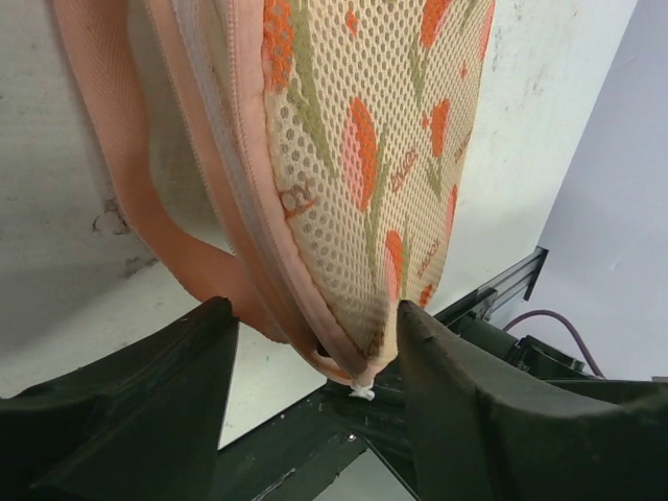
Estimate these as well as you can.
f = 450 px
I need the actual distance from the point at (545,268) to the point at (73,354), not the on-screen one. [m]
Roughly 0.71m.
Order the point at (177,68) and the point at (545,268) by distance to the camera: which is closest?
The point at (177,68), by the look of it.
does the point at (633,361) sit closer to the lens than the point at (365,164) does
nope
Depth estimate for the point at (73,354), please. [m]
0.15m.
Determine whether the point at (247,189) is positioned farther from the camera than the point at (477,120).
nope
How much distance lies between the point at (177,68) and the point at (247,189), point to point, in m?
Just about 0.03m.
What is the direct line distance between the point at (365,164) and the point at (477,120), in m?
Somewhere around 0.23m.
